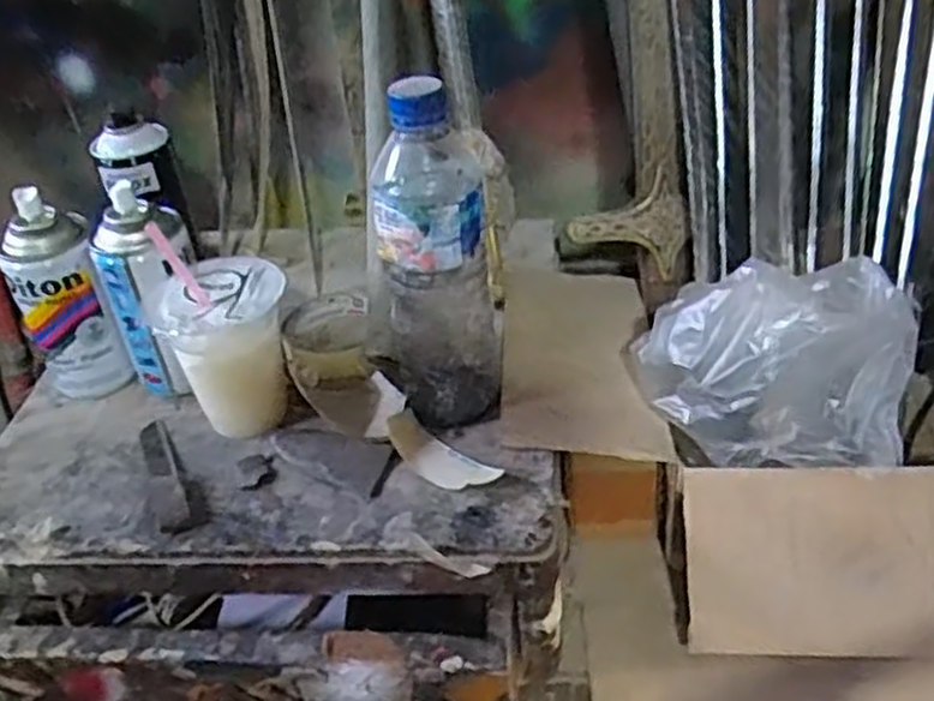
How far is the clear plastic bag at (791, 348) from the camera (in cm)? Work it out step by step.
Opposite edges: (630, 359), (914, 359)
Physical size ≈ 17.8 cm
Apparent size = 914 − 630 = 284 px
Focal length ≈ 910 px
Distance = focal length × physical size ÷ apparent size = 910 × 17.8 ÷ 284 = 57.0 cm
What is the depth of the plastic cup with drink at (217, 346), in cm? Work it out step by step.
Opposite edges: (226, 257), (226, 437)
Physical size ≈ 12.2 cm
Apparent size = 437 − 257 = 180 px
Distance = focal length × physical size ÷ apparent size = 910 × 12.2 ÷ 180 = 61.7 cm
